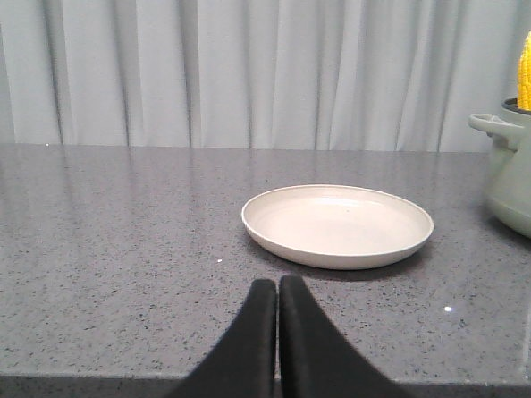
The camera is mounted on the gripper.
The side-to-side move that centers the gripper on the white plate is 0.072 m to the right.
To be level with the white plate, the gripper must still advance 0.333 m.
